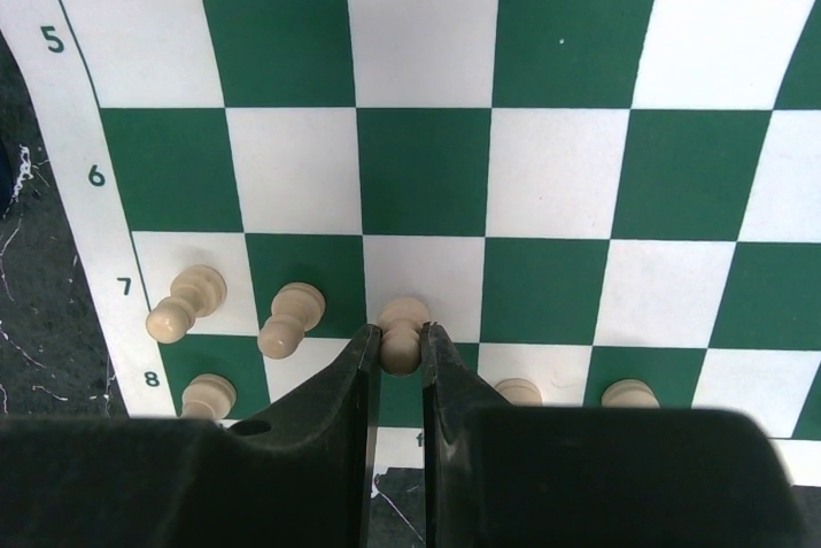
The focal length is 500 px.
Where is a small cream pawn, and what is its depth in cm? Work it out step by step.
Position in the image: (198, 288)
Endpoints: (149, 333), (218, 274)
Apparent span = sqrt((218 - 149)^2 + (333 - 274)^2) = 91 px
Actual span: about 2.8 cm
Depth = focal length * actual span / apparent span = 500 * 2.8 / 91 = 15.4 cm
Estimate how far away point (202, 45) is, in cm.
13.1
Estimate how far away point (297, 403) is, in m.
0.086
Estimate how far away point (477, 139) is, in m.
0.137
